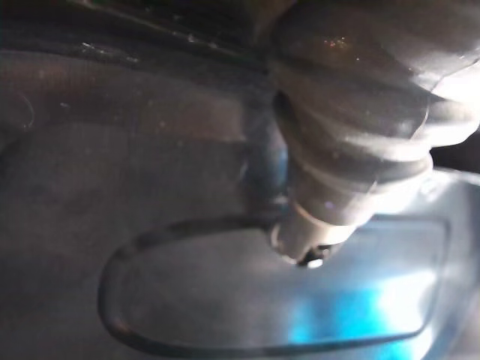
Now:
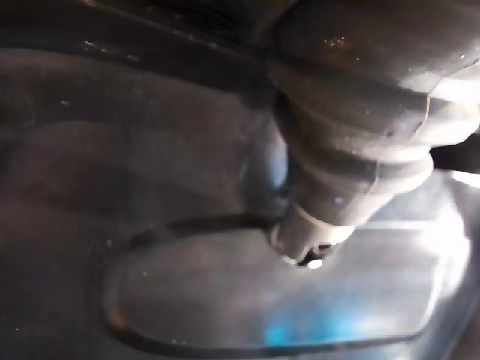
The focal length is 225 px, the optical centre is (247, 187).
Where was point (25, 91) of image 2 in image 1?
on the gripper
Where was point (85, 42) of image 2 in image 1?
on the gripper
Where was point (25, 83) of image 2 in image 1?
on the gripper
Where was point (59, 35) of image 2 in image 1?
on the gripper
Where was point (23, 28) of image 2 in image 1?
on the gripper
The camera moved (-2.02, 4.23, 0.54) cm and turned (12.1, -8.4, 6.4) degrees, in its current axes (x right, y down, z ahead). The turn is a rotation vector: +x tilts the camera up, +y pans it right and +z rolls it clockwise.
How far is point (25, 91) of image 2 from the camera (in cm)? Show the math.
Match in image 1: it moves with the camera, so can't triangulate
Estimated depth ≈ 6.4 cm
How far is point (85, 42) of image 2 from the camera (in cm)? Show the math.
Match in image 1: it moves with the camera, so can't triangulate
Estimated depth ≈ 6.4 cm
